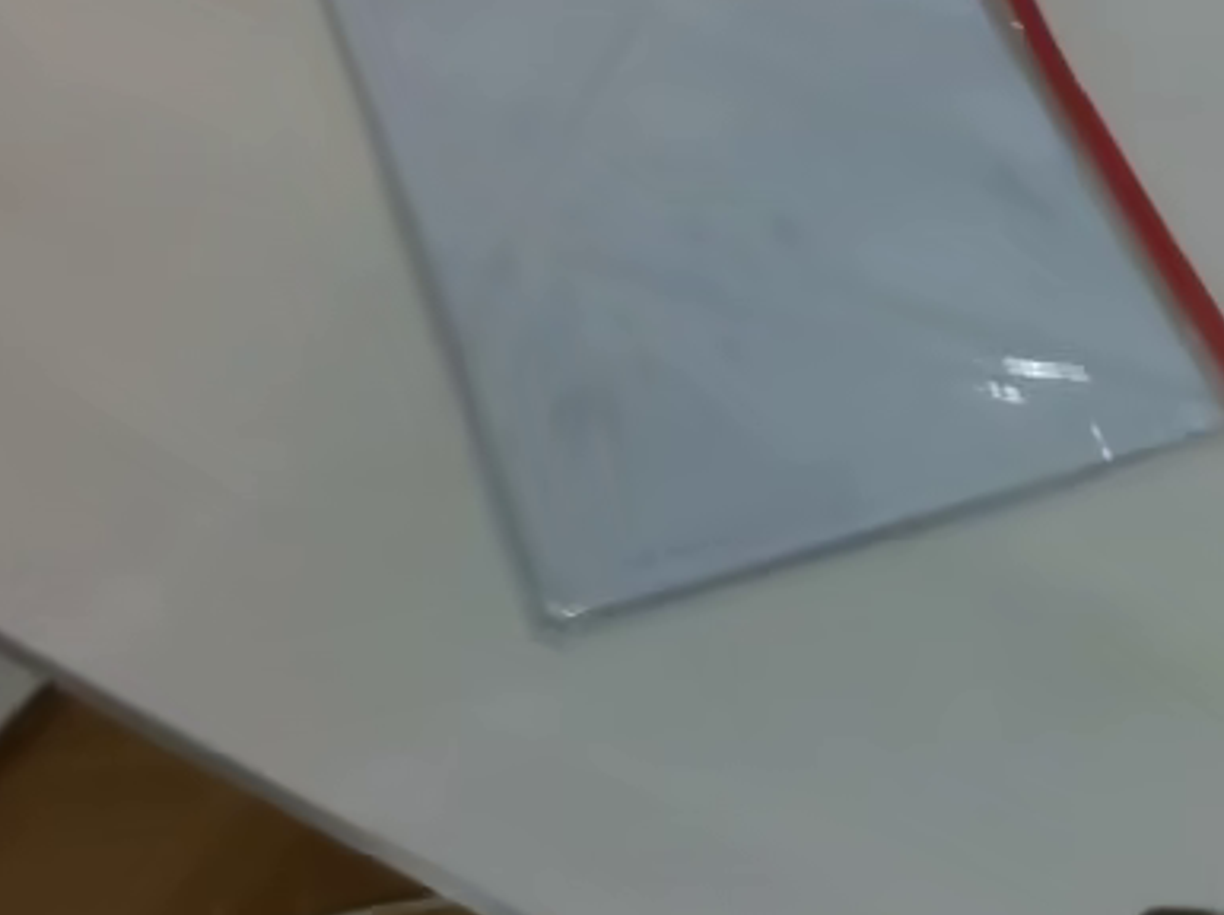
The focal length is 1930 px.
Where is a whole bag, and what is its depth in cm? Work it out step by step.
Position in the image: (751, 214)
Edges: (428, 292), (1071, 80)
Apparent span = √((1071 − 428)² + (292 − 80)²) = 677 px
Actual span ≈ 23.1 cm
Depth = focal length × actual span ÷ apparent span = 1930 × 23.1 ÷ 677 = 65.9 cm
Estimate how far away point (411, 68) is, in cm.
65.4
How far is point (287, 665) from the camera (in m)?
0.529
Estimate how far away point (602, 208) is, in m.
0.625
